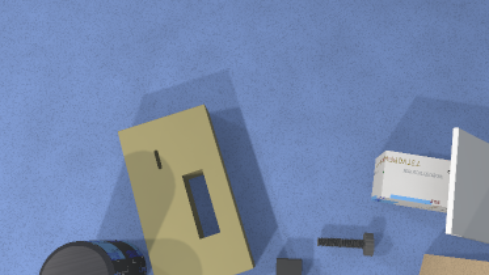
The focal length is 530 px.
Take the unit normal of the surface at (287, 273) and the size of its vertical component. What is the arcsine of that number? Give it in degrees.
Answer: 90
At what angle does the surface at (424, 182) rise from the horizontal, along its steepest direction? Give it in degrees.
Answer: 0
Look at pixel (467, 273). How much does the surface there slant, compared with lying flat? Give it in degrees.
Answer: 90
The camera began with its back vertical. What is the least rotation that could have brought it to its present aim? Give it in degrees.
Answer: 79
